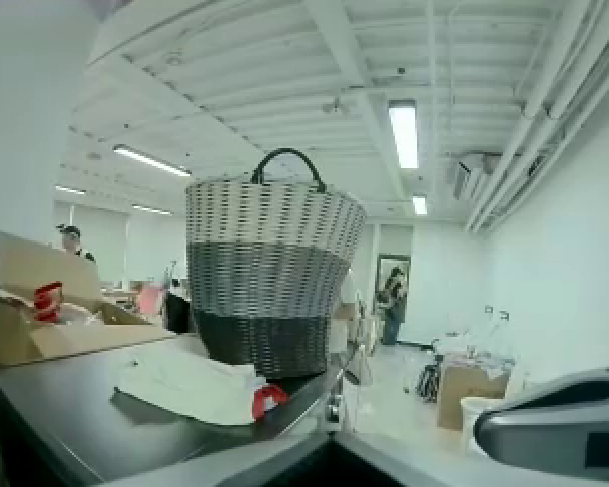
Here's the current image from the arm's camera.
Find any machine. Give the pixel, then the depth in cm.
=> (83, 421), 33 centimeters
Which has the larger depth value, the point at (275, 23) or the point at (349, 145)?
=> The point at (349, 145)
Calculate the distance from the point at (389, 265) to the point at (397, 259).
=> 15 centimeters
